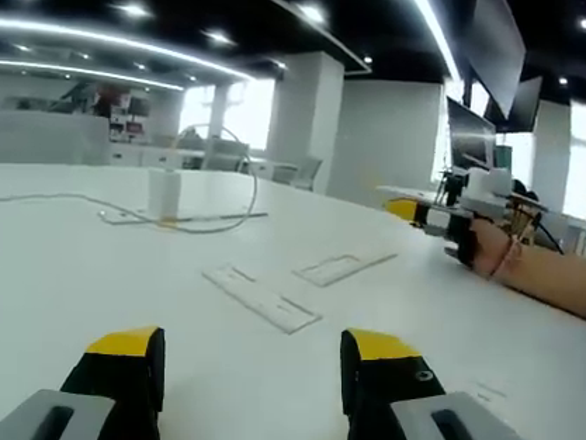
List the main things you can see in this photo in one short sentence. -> A white tabletop with two flat pieces, a small white block, a cable, black and yellow gripper jaws, a person's arm, chairs and monitors.
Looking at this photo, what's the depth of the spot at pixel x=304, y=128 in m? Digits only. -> 3.98
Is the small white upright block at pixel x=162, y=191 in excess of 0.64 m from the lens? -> nope
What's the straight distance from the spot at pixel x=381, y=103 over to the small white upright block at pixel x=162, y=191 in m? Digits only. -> 4.53
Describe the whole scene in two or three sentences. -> A gripper with black and yellow jaws is over a white tabletop in a bright office-like room. Two flat, pale rectangular pieces lie on the table, with a small white block and a thin cable further back. An arm reaches in from the right, and there are chairs, windows and ceiling lights in the background.
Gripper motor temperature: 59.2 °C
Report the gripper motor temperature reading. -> 59.2 °C
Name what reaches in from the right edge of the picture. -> A person's arm
